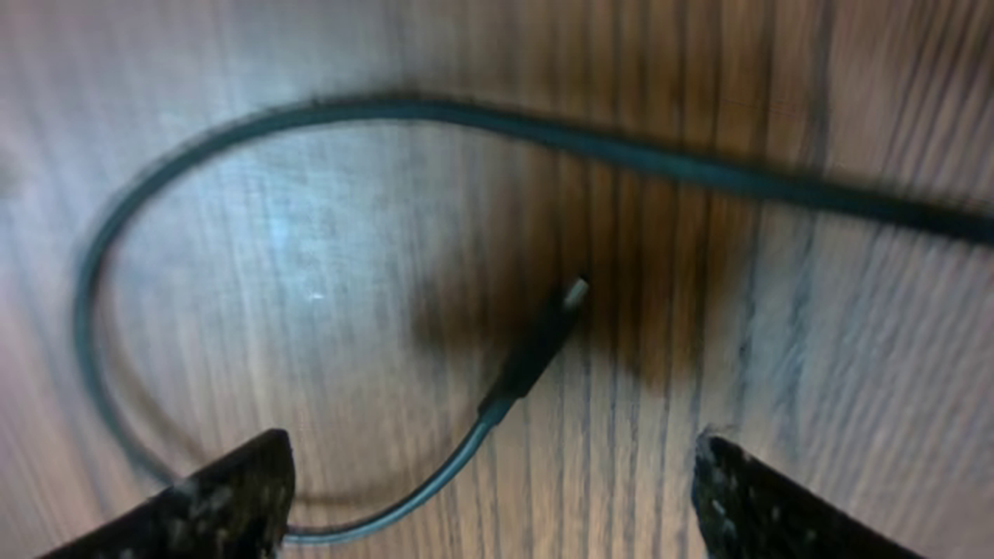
If the gripper closed right now aiming at the curved stretch, on which side of the curved stretch, from the camera's view, would the gripper close, right or left?
A. left B. right
=> A
Which side of the image centre is crowded by the curved stretch, left or right?
A. right B. left
=> A
